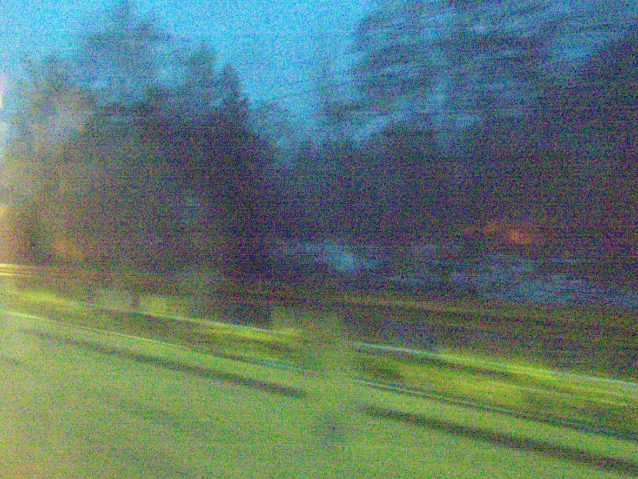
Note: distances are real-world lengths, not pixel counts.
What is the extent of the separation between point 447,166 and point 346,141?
7.05 meters

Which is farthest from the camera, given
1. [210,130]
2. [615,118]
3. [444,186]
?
[210,130]

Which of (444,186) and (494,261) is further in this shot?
(444,186)

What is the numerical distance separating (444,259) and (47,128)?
37.0m

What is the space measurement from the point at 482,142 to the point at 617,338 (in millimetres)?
34699

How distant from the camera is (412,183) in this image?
31290 millimetres

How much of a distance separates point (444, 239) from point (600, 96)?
1307 cm

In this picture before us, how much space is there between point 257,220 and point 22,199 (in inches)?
1130

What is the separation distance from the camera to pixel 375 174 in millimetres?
33131

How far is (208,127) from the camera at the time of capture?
3764cm

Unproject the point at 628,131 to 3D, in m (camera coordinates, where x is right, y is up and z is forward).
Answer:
(13.87, 4.81, 27.06)

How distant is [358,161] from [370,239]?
15.7 ft

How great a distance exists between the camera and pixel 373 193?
34432 millimetres

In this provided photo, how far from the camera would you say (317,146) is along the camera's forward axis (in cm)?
4024

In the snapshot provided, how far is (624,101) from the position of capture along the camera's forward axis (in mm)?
23699

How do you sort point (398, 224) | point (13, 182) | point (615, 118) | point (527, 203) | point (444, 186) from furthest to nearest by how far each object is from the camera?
point (13, 182)
point (398, 224)
point (444, 186)
point (527, 203)
point (615, 118)

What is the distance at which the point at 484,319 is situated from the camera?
5.42 m

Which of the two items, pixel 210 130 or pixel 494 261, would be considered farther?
pixel 210 130

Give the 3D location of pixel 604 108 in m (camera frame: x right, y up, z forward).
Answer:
(12.39, 5.63, 26.02)

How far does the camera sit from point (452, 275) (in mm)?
35858

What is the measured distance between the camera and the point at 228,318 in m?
42.0

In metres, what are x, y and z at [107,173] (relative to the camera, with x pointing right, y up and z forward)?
(-16.33, 4.95, 39.80)
